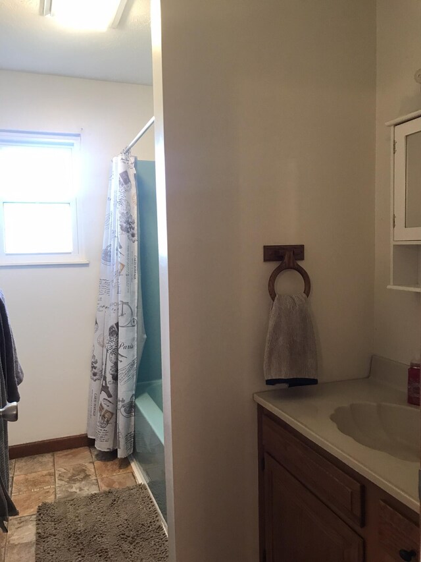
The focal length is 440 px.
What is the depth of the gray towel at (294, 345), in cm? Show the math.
Edge pixels: (290, 294), (290, 386)
Physical span ≈ 32.5 cm
Span in the image = 386 − 294 = 92 px
Depth = focal length × physical span ÷ span in the image = 440 × 32.5 ÷ 92 = 155.4 cm
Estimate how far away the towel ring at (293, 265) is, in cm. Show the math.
Edge pixels: (274, 246), (273, 301)
Physical span ≈ 20.4 cm
Span in the image = √((274 − 273)² + (301 − 246)²) = 55 px
Depth = focal length × physical span ÷ span in the image = 440 × 20.4 ÷ 55 = 163.2 cm
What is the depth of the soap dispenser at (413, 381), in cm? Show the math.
Edge pixels: (414, 361), (414, 405)
Physical span ≈ 14.7 cm
Span in the image = 405 − 361 = 44 px
Depth = focal length × physical span ÷ span in the image = 440 × 14.7 ÷ 44 = 147.0 cm
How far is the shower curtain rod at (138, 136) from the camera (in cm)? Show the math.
Edge pixels: (154, 118), (124, 154)
Physical span ≈ 26.3 cm
Span in the image = √((154 − 124)² + (154 − 118)²) = 47 px
Depth = focal length × physical span ÷ span in the image = 440 × 26.3 ÷ 47 = 246.2 cm
